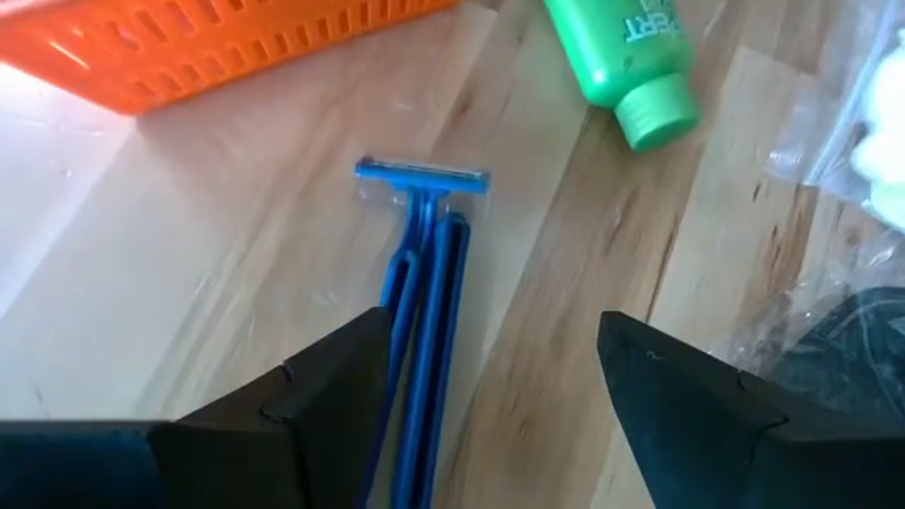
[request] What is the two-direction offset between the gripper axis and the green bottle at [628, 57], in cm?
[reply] Aligning the claw with the green bottle at [628, 57] in the end effector's frame takes 4.3 cm right and 6.6 cm up.
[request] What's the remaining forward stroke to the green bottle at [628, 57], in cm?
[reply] The approach depth from the fingertips to the green bottle at [628, 57] is about 5.7 cm.
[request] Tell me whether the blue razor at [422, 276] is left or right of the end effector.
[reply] Relative to the end effector, the blue razor at [422, 276] falls on the left.
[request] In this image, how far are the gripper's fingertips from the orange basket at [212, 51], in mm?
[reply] The gap between the jaw tips and the orange basket at [212, 51] is about 115 mm.
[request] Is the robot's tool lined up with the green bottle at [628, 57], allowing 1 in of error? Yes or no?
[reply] no
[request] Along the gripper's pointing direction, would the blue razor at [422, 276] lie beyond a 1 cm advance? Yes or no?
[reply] yes
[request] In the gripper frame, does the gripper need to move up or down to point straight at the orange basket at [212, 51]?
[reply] In the tool frame, pointing straight at the orange basket at [212, 51] requires the gripper to move up.
